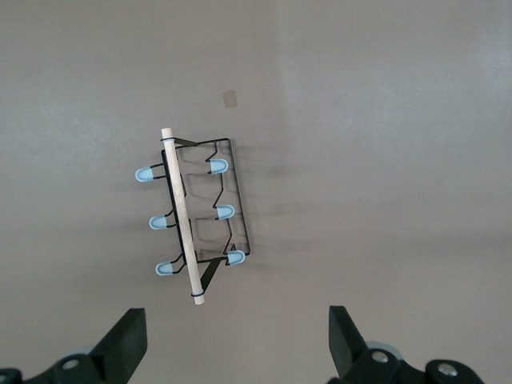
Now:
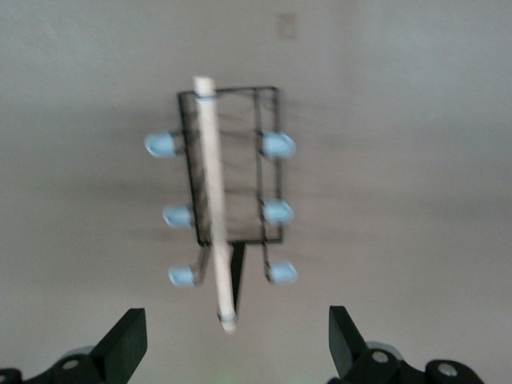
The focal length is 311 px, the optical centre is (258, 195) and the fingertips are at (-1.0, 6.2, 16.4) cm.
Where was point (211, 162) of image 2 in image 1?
[173, 176]
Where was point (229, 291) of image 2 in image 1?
[195, 270]
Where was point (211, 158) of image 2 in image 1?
[173, 174]
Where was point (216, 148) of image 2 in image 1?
[175, 167]
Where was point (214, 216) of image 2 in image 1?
[179, 214]
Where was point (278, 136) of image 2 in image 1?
[219, 160]
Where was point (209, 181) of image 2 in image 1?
[174, 191]
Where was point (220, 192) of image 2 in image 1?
[181, 196]
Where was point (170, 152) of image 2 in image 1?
[150, 178]
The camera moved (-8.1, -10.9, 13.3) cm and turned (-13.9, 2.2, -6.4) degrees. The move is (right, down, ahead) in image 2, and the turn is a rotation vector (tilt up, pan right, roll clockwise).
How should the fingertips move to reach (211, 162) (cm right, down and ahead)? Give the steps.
Match in image 1: (173, 176)
Lens distortion: small
Without the rotation = (173, 176) rotated by (13.9, -2.2, 6.4) degrees = (163, 86)
Shift in y = 86 − 162 = -76 px
Pixels from centre = 86 − 195 = -109 px
Depth = (focal length × move down − pixels from centre × move ahead) ÷ shift = (311 × (-10.9) − (-109) × 13.3) ÷ (-76) = (-3389.9 − (-1449.7)) ÷ (-76) = -1940.2 ÷ (-76) = 25.5 cm
Right of the camera = (x − centre x) × depth ÷ focal length = (211 − 258) × 25.5 ÷ 311 = -3.9 cm
Down from the camera = (y − centre y) × depth ÷ focal length = (162 − 195) × 25.5 ÷ 311 = -2.7 cm
From the fingertips = (right, down, depth) − fingertips = (-3.9, -2.7, 25.5) − (-1.0, 6.2, 16.4) = (-2.9, -8.9, 9.1) cm
If I closed now, would that point be between the fingertips? no
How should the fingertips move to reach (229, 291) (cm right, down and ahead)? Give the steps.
Match in image 1: (195, 270)
Lens distortion: small
Without the rotation = (195, 270) rotated by (13.9, -2.2, 6.4) degrees = (181, 186)
Shift in y = 186 − 291 = -105 px
Pixels from centre = 186 − 195 = -9 px
Depth = (focal length × move down − pixels from centre × move ahead) ÷ shift = (311 × (-10.9) − (-9) × 13.3) ÷ (-105) = (-3389.9 − (-119.7)) ÷ (-105) = -3270.2 ÷ (-105) = 31.1 cm
Right of the camera = (x − centre x) × depth ÷ focal length = (229 − 258) × 31.1 ÷ 311 = -2.9 cm
Down from the camera = (y − centre y) × depth ÷ focal length = (291 − 195) × 31.1 ÷ 311 = 9.6 cm
From the fingertips = (right, down, depth) − fingertips = (-2.9, 9.6, 31.1) − (-1.0, 6.2, 16.4) = (-1.9, 3.4, 14.7) cm
If I closed now, would that point be between the fingertips? no
